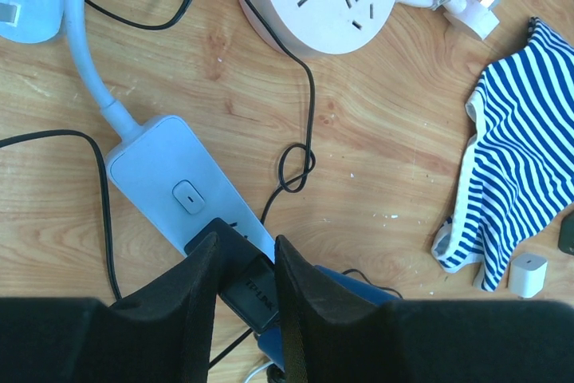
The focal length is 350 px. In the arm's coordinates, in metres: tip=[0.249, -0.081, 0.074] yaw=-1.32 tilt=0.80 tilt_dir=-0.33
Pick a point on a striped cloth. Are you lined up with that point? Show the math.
Striped cloth: at (520, 167)
Where the gripper would land if lowered straight down: (235, 230)
Error right in the picture ≈ 0.349 m
Error up in the picture ≈ 0.004 m
Picture right, in the arm's axes = (cos(yaw), sin(yaw)) = (cos(-1.32), sin(-1.32)) = (0.248, -0.969)
Picture up, in the arm's axes = (-sin(yaw), cos(yaw)) = (0.969, 0.248)
Move = error right × picture right + error up × picture up = 0.349 × (0.248, -0.969) + 0.004 × (0.969, 0.248) = (0.090, -0.337) m
Goal = tip + move = (0.249, -0.081) + (0.090, -0.337) = (0.339, -0.418) m
Length of the move = √(0.090² + (-0.337)²) = 0.349 m
Lined up (within 0.02 m)? 0.349 ≥ 0.02, so no
